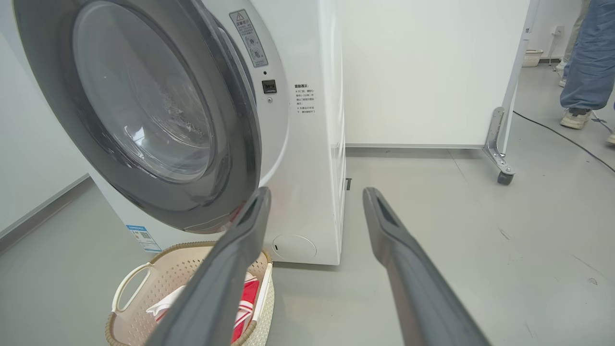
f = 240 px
[request] The castor at (503, 177) — depth?
1. 30.8 inches
2. 58.2 inches
[reply] 1. 30.8 inches
[request] Point (504, 294) — depth?
1. 11.0 inches
2. 19.5 inches
[reply] 2. 19.5 inches
[request] Point (404, 98) — depth?
1. 32.9 inches
2. 15.3 inches
[reply] 1. 32.9 inches
[request] Point (80, 330) — depth?
1. 43.0 inches
2. 20.6 inches
3. 9.9 inches
[reply] 2. 20.6 inches
[request] Point (160, 130) — depth?
1. 4.3 inches
2. 11.5 inches
3. 7.0 inches
4. 18.9 inches
[reply] 4. 18.9 inches
